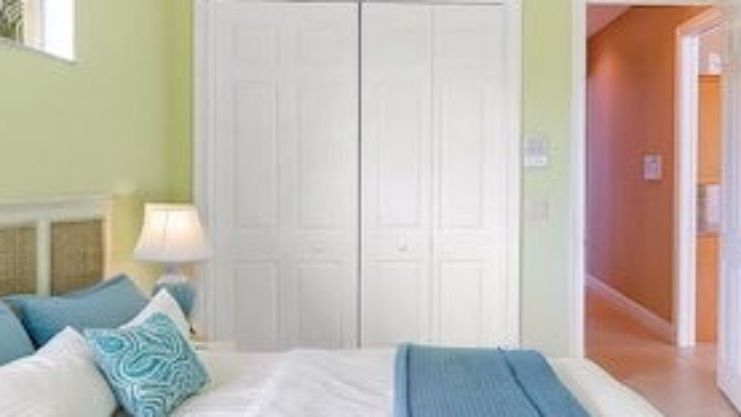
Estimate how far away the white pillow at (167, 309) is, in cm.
285.0
